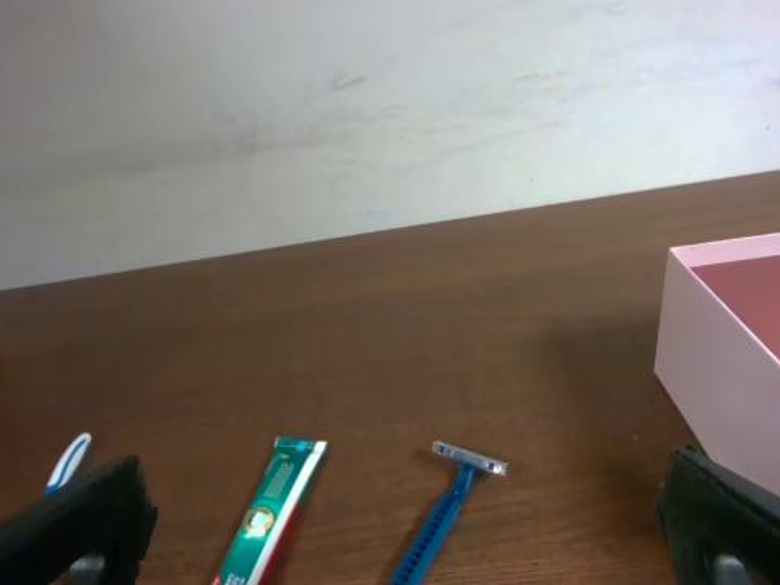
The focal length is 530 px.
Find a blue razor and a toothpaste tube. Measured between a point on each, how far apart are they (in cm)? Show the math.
Blue razor: pixel (475, 463), depth ≈ 29.4 cm
Toothpaste tube: pixel (298, 455), depth ≈ 32.4 cm
Gap across the image ≈ 10.5 cm
Depth gap = 32.4 − 29.4 = 3.0 cm
Distance = √(gap across the image² + depth gap²) = √(10.5² + 3.0²) = 10.9 cm
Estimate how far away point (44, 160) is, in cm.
57.6
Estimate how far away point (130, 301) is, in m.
0.568
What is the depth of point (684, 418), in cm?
31.5
